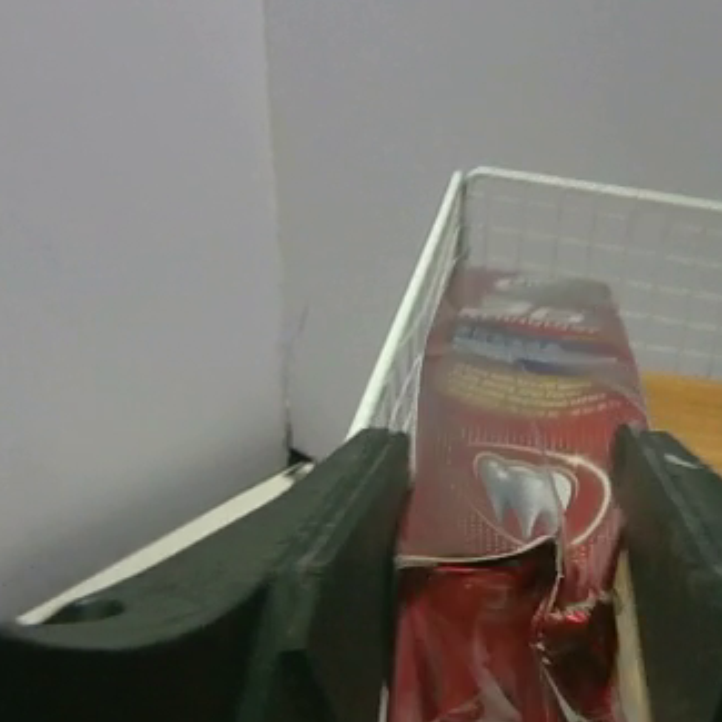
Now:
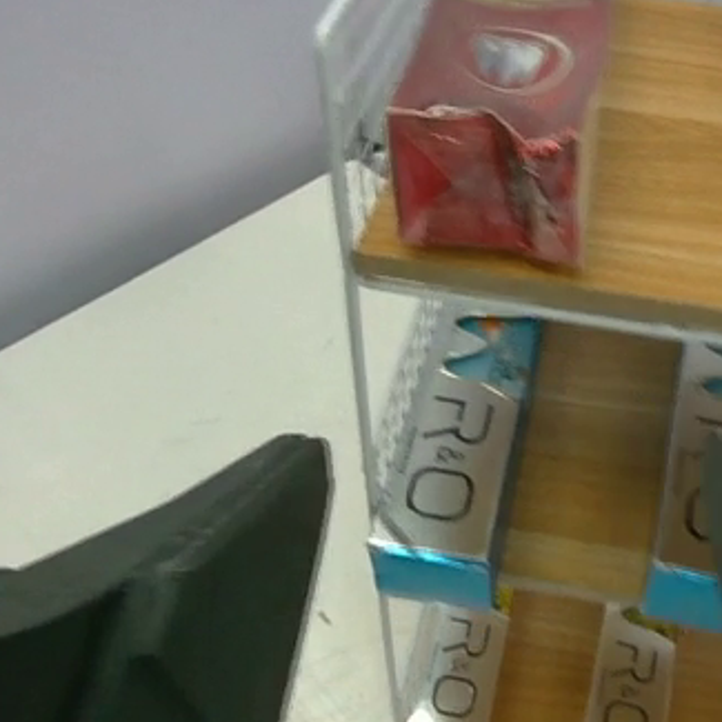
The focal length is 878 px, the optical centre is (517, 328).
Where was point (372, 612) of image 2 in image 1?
out of view
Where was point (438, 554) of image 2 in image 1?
out of view
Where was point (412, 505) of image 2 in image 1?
out of view
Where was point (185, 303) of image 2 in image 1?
hidden
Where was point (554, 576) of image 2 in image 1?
out of view
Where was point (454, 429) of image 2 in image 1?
out of view
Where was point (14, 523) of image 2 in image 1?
out of view
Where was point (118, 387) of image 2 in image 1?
out of view
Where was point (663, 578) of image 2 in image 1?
out of view
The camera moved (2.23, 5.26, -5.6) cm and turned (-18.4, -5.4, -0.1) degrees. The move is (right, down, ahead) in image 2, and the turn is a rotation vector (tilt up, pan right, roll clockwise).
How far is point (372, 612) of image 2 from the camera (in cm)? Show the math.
In image 1: out of view, so can't triangulate
Depth: about 60.6 cm
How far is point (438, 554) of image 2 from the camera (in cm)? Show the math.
In image 1: out of view, so can't triangulate
Depth: about 32.7 cm
